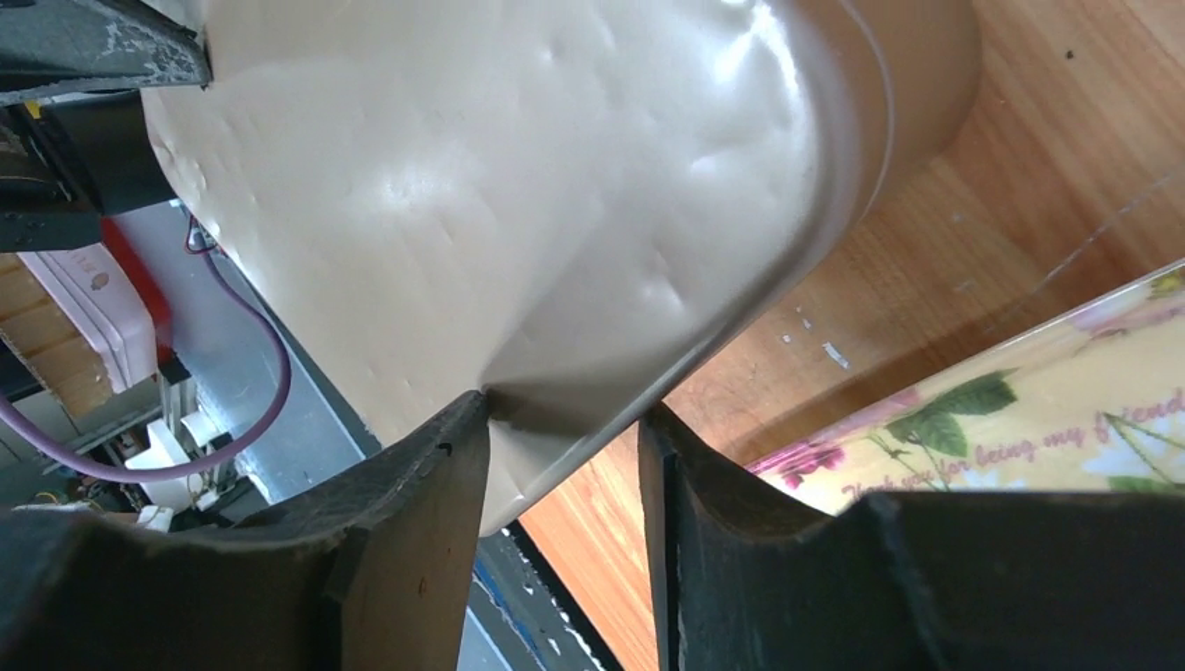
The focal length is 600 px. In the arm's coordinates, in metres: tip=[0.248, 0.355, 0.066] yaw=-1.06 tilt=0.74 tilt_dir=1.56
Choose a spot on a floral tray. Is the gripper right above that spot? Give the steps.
Floral tray: pixel (1055, 413)
Where the gripper would land: (562, 404)
Error right in the image ≈ 0.094 m
Error up in the image ≈ 0.014 m
Image right, in the arm's axes = (cos(yaw), sin(yaw)) = (cos(-1.06), sin(-1.06)) = (0.489, -0.872)
Image up, in the arm's axes = (-sin(yaw), cos(yaw)) = (0.872, 0.489)
Move = error right × image right + error up × image up = 0.094 × (0.489, -0.872) + 0.014 × (0.872, 0.489) = (0.058, -0.075) m
Target = tip + move = (0.248, 0.355) + (0.058, -0.075) = (0.306, 0.280) m
Length of the move = √(0.058² + (-0.075)²) = 0.095 m
Lined up (within 0.02 m)? 0.095 ≥ 0.02, so no
